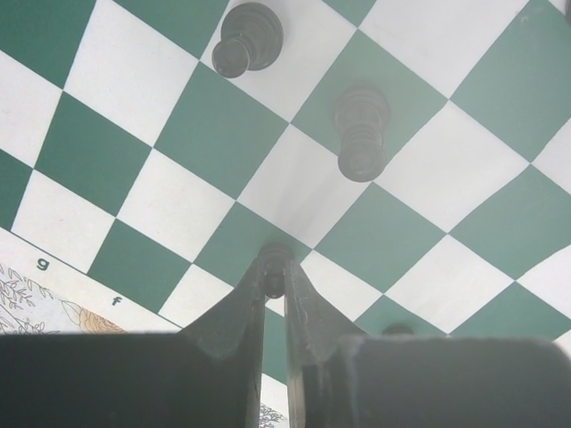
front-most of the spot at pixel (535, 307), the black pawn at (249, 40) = black pawn at (249, 40)
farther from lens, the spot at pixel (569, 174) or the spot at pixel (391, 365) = spot at pixel (569, 174)
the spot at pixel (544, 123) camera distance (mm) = 128
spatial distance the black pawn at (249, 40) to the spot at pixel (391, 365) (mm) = 97
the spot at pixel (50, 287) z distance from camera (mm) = 180
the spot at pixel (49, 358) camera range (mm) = 32
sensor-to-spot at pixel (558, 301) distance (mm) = 159
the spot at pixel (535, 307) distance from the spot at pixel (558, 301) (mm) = 8
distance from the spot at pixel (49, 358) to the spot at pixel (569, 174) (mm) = 159
